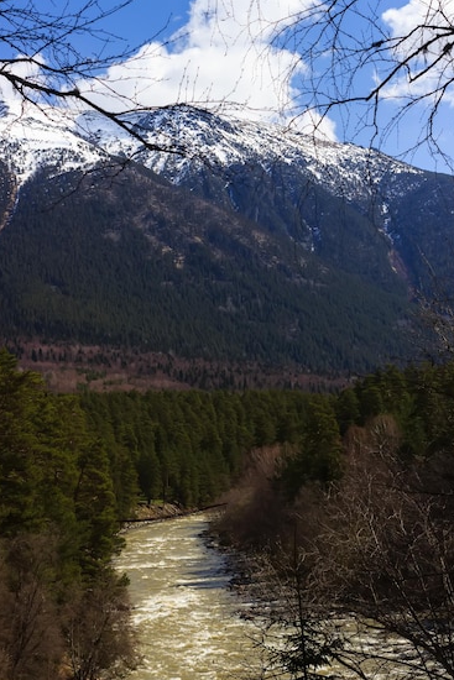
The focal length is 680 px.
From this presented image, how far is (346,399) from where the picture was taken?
45.6m

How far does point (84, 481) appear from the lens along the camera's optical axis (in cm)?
2940

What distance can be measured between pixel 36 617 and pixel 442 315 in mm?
18790

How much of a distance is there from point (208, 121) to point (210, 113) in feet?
1.43

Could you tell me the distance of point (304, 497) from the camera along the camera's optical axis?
32706 mm

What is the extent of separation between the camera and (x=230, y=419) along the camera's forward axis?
79.2 meters

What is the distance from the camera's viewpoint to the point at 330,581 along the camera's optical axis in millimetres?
4064

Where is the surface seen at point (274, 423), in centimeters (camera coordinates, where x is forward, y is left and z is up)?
(7491, -518, -920)

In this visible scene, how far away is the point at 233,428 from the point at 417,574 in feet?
241

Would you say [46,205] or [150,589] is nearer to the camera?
[46,205]

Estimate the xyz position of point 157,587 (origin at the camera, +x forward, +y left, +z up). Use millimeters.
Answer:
(30655, 3126, -11196)

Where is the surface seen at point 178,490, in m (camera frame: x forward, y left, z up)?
(65.05, 4.61, -14.38)

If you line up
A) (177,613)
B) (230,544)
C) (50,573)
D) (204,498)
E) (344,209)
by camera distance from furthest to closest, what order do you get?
(204,498)
(230,544)
(177,613)
(50,573)
(344,209)

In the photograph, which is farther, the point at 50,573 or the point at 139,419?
the point at 139,419

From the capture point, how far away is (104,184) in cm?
344

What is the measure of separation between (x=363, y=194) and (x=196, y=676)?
19.5 meters

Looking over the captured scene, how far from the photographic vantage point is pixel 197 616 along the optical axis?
26.0 metres

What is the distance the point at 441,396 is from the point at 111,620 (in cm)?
2085

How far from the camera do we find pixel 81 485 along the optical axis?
29287 mm

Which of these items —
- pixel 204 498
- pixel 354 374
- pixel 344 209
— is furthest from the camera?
pixel 204 498

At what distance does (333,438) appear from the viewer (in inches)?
1395

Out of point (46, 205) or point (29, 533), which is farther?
point (29, 533)

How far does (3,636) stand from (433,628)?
1766 cm
